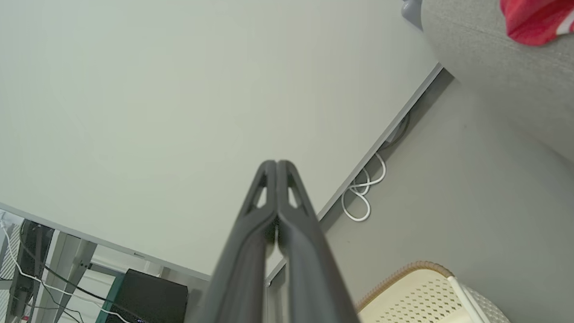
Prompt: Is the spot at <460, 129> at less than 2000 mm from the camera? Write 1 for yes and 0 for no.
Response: 1

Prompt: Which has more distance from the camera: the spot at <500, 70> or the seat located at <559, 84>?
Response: the spot at <500, 70>

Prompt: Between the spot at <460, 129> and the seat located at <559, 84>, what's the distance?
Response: 511 mm

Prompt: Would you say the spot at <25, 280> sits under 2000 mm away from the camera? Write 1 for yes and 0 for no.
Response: 1

